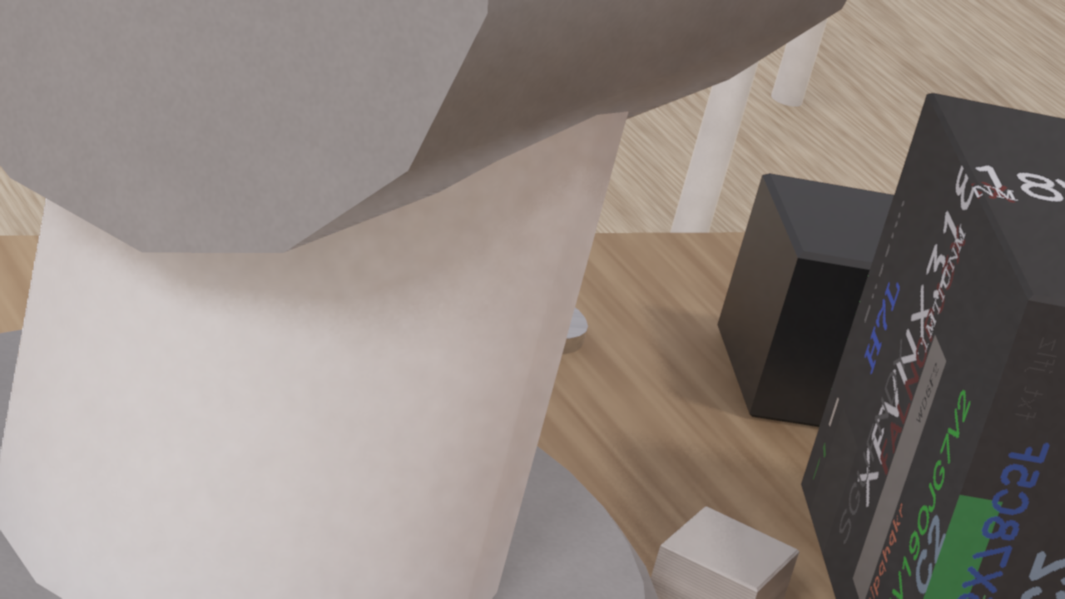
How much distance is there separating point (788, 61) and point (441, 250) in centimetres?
214.4

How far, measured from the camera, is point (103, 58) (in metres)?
0.35

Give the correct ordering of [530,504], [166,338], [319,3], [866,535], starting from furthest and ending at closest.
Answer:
[866,535] > [530,504] > [166,338] > [319,3]

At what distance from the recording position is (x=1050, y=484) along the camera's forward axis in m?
0.47

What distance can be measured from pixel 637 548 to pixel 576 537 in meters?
0.07

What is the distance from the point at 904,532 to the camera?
1.604ft

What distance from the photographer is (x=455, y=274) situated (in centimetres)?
37.6

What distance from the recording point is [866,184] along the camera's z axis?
2390 millimetres

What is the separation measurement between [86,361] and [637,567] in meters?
0.10

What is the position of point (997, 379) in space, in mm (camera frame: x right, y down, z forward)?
(74, 13, 457)

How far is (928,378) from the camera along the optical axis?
0.49 meters

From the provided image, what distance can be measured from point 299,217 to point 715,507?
0.22 meters

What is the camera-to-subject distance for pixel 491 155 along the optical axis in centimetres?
35.9

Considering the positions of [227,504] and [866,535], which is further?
[866,535]

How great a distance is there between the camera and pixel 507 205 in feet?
1.23

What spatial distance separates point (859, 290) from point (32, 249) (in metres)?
0.16

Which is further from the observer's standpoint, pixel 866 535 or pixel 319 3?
pixel 866 535

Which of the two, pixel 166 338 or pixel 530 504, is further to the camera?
pixel 530 504

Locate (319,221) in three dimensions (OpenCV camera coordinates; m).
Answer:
(-0.025, -0.009, 0.338)

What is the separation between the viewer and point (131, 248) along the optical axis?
37.8 cm

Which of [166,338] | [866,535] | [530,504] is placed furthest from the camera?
[866,535]

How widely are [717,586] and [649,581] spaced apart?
0.04 metres

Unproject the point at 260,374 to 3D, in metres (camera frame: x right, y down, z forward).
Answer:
(-0.036, 0.010, 0.378)
